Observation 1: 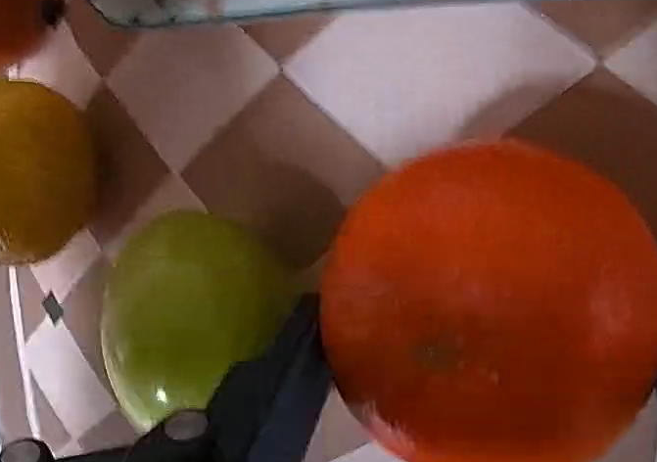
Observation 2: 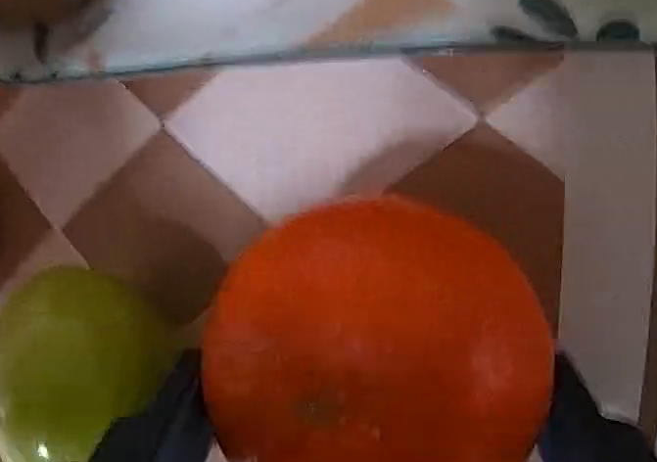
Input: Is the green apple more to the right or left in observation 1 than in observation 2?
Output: right
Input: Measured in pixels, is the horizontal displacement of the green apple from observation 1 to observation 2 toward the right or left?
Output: left
